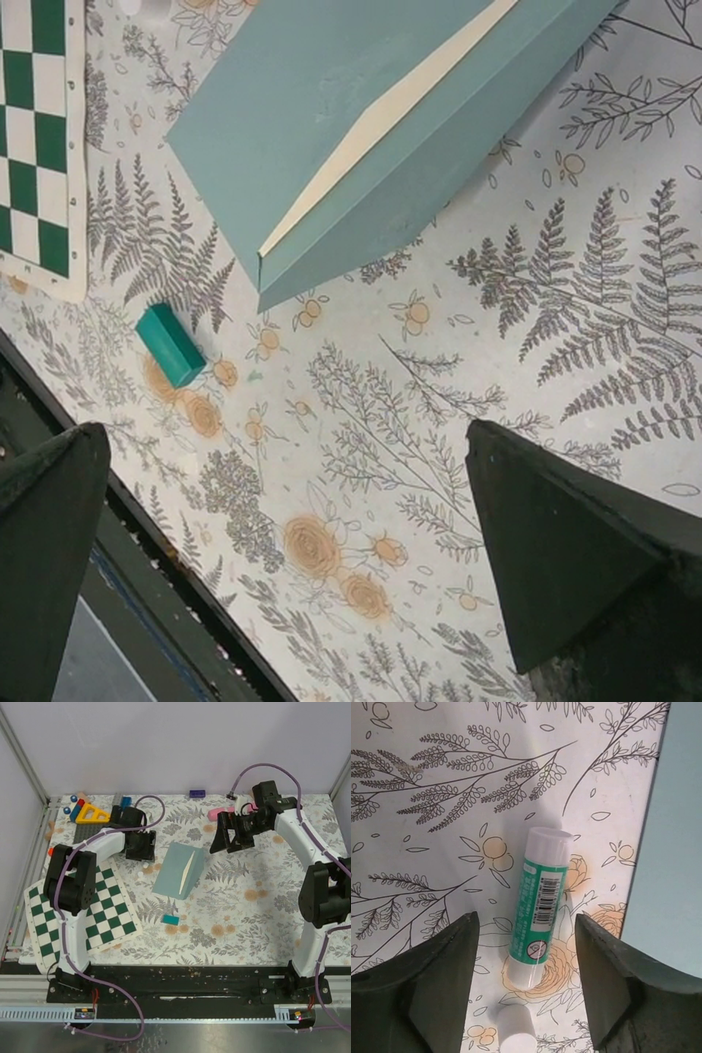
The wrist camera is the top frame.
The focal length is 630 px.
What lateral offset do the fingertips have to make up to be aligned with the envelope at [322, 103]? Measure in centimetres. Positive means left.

-1.6

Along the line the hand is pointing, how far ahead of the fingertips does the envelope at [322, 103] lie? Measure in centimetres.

20.5

